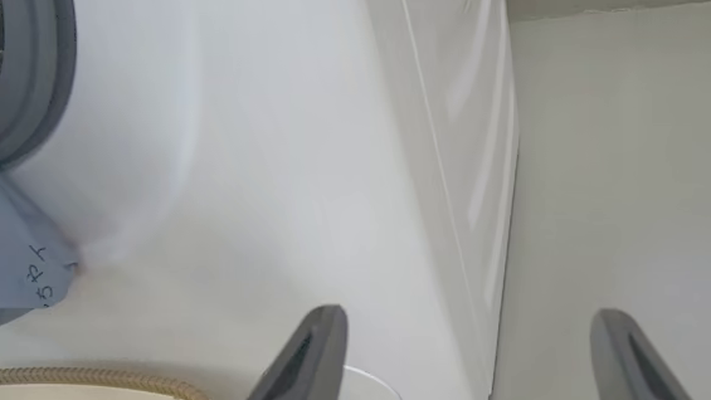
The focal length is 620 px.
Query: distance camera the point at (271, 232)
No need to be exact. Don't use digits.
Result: fourteen inches
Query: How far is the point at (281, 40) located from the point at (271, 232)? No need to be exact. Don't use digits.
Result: five inches
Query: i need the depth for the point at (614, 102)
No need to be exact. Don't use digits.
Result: thirty inches
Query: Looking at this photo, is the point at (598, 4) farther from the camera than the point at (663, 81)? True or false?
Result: true
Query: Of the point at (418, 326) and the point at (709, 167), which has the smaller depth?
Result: the point at (418, 326)
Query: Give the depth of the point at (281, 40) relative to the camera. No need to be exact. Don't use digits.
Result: ten inches
